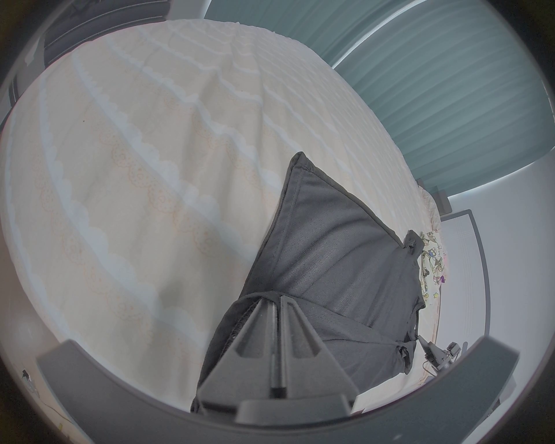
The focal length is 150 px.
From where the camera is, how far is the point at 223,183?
4.87 inches

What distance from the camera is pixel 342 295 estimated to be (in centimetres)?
16.2

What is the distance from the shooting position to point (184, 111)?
0.392 ft

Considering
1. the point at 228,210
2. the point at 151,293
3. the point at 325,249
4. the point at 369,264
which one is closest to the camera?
the point at 151,293

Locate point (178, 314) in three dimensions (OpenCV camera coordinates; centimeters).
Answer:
(-6.9, 6.5, 8.3)

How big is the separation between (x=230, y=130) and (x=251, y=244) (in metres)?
0.118

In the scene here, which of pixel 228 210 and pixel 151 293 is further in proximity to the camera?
pixel 228 210

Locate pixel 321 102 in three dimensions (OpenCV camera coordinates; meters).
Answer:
(0.111, -0.298, 0.305)

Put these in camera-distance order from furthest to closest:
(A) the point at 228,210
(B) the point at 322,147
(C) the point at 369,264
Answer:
(B) the point at 322,147 > (C) the point at 369,264 > (A) the point at 228,210

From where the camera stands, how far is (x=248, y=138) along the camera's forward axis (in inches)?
5.80

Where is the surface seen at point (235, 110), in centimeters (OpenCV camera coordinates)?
(-5.0, -13.5, 15.3)

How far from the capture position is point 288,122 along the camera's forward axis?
0.665ft

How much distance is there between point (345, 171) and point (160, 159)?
27.1 cm

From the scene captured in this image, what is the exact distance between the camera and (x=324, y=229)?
0.172 meters

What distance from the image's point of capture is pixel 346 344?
13.5 centimetres

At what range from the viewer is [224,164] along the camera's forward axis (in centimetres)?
12.8

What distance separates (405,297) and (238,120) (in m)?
0.489

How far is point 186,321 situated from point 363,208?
0.892ft

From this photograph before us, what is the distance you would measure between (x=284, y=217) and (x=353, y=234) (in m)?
0.120

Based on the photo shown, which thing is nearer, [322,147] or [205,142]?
[205,142]

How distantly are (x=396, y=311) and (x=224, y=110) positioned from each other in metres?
0.464

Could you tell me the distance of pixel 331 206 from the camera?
0.621 feet
